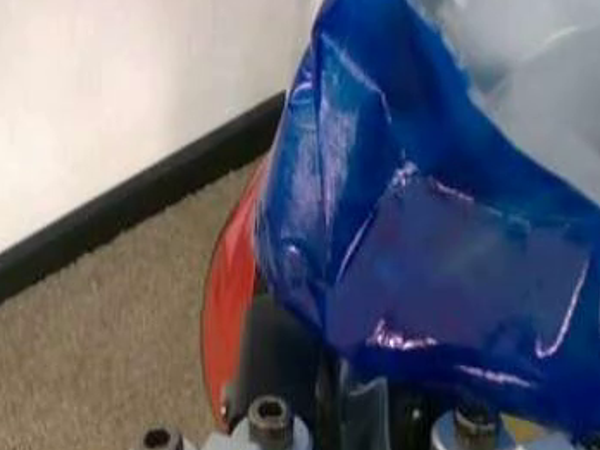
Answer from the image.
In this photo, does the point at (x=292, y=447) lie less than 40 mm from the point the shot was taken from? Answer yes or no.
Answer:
no
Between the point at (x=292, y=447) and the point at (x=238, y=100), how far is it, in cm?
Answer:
roughly 44.5 cm
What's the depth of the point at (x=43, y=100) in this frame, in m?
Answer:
roughly 0.422 m
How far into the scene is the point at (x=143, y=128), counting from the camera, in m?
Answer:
roughly 0.484 m
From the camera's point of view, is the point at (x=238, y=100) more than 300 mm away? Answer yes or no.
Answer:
yes
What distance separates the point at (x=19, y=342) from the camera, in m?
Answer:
roughly 0.525 m
